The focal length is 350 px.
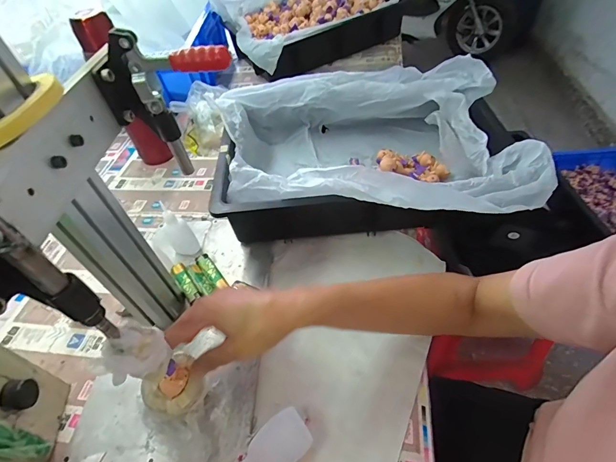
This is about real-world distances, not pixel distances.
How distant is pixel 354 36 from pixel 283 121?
18.73 inches

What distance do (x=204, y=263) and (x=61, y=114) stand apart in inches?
10.96

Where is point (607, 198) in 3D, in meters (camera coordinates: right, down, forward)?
(1.093, -0.118, 1.289)

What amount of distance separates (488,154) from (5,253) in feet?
1.739

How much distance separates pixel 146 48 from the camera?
0.880m

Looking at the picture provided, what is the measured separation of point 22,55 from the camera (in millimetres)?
750

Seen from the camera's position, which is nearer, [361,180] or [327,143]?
[361,180]

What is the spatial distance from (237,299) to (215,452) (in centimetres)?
17.4

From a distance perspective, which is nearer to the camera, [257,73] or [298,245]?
[298,245]

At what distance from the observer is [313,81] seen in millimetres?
637

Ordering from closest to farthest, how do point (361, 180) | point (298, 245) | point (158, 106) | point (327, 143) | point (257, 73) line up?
point (158, 106) < point (361, 180) < point (298, 245) < point (327, 143) < point (257, 73)

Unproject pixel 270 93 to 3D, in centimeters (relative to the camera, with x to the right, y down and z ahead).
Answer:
(-6.6, -24.3, 62.5)

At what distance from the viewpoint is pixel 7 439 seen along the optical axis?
1.111 ft

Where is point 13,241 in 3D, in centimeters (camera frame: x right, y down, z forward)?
(-16.3, 0.6, 19.6)

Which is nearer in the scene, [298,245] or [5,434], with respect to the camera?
[5,434]

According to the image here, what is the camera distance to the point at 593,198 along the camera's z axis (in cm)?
129.1

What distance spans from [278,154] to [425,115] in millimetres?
284

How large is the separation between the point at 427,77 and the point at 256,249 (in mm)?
430

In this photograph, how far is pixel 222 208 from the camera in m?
0.489

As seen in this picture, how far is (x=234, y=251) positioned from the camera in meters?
0.548

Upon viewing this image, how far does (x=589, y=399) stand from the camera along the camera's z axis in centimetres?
27.7

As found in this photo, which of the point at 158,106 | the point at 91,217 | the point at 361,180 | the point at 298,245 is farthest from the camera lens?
the point at 298,245

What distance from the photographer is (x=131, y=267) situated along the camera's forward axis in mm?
387
